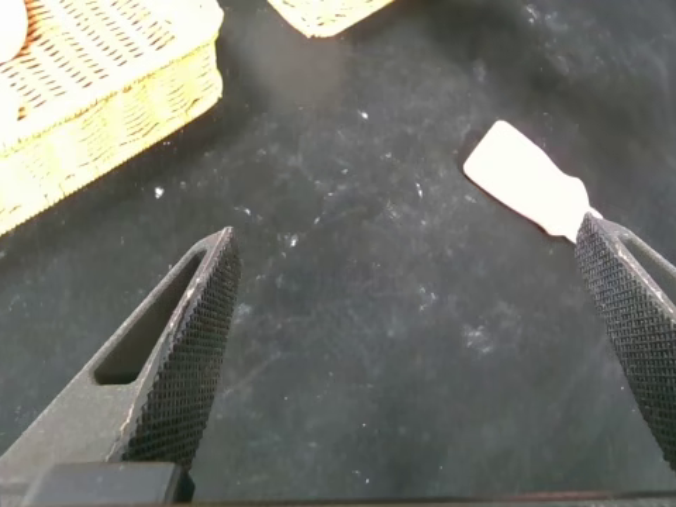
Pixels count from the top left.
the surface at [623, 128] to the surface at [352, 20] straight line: 26.3 cm
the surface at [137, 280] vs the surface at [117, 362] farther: the surface at [137, 280]
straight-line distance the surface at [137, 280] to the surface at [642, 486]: 35.1 cm
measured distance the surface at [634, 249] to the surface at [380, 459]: 21.5 cm
